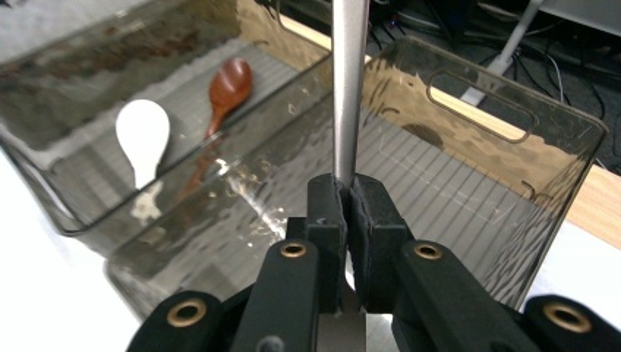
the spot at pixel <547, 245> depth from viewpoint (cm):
15.3
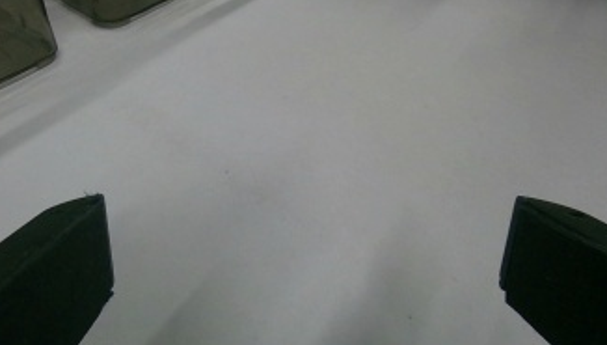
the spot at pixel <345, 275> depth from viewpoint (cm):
13.7
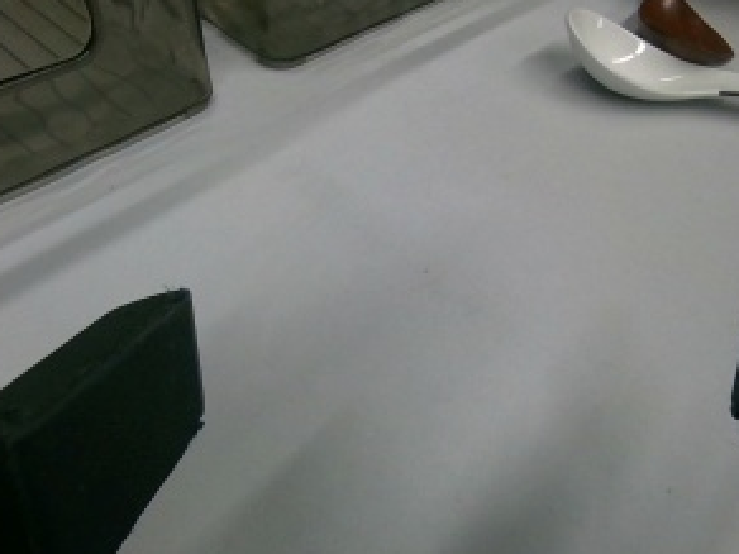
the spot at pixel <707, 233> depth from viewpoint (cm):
17.4
